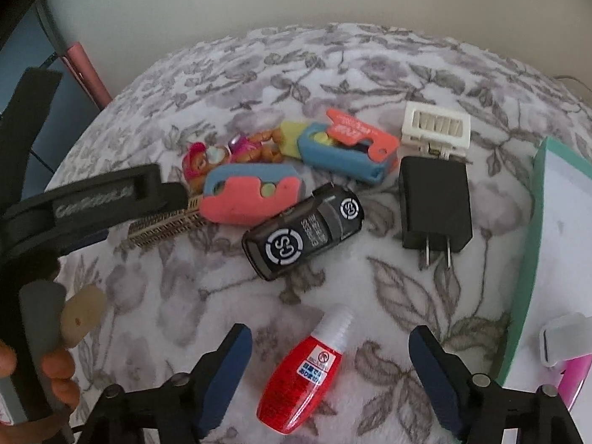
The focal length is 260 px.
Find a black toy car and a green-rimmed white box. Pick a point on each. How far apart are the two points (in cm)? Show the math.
Black toy car: at (305, 230), depth ≈ 13.2 cm
Green-rimmed white box: at (535, 230), depth ≈ 12.3 cm
Gap across the image ≈ 14.0 cm
Depth gap = 13.2 − 12.3 = 0.9 cm
Distance = √(gap across the image² + depth gap²) = √(14.0² + 0.9²) = 14.0 cm
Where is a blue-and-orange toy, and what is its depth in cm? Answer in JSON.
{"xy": [351, 150], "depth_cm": 16.7}
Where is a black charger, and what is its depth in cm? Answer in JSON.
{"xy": [435, 205], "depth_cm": 13.2}
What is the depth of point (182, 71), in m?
0.357
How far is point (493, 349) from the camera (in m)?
0.121
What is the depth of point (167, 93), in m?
0.319
